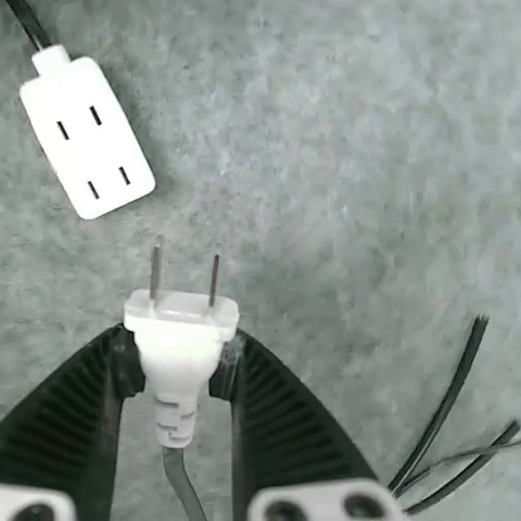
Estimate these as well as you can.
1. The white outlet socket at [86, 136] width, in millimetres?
30 millimetres
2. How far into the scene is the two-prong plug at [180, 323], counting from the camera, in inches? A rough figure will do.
4 inches
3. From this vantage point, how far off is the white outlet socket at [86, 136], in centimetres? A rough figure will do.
17 centimetres
